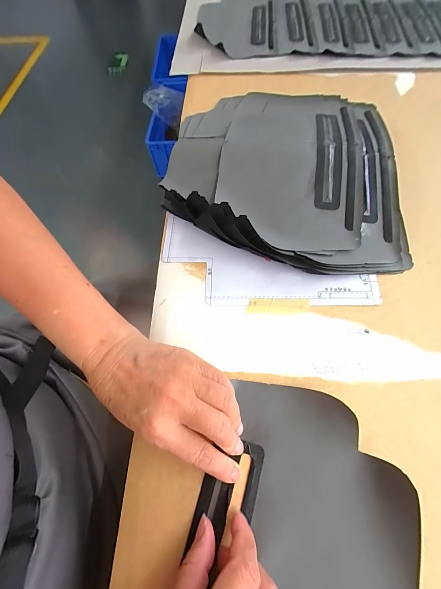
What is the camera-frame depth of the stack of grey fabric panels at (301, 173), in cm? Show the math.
Edge pixels: (159, 184), (397, 183)
Real span across the line of sight ≈ 32.1 cm
Span in the image = √((397 - 159)² + (184 - 183)²) = 238 px
Focal length ≈ 280 px
Distance = focal length × real span / span in the image = 280 × 32.1 / 238 = 37.8 cm
